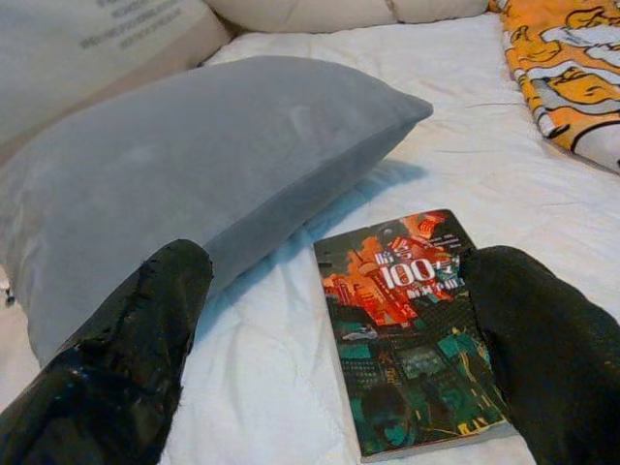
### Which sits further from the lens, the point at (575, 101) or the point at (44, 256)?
point at (575, 101)

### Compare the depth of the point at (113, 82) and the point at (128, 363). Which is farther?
point at (113, 82)

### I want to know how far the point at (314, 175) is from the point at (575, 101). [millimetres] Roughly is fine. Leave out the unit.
435

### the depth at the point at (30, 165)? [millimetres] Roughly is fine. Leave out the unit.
291

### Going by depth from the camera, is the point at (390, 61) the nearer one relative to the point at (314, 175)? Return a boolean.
False

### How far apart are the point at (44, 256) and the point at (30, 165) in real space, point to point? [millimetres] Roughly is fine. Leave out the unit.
87

